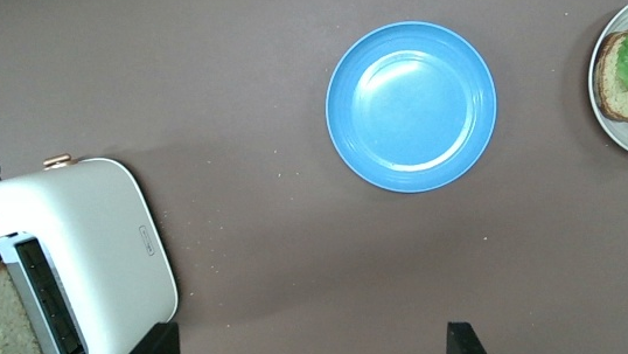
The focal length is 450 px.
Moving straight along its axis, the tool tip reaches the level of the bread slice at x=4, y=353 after 9.1 inches.
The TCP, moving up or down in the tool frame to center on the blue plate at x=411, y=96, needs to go 4.1 inches up.
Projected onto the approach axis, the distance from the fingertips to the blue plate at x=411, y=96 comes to 15.4 inches.
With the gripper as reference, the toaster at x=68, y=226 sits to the left.
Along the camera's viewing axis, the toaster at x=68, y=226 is 17.0 inches out.
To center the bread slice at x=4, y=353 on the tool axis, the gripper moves 11.7 inches left and 5.2 inches down.
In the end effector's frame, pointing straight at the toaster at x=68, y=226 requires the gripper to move down.
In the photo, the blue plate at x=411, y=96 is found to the right of the gripper.
